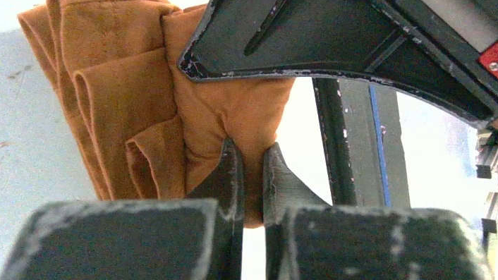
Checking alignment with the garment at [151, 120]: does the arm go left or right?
left
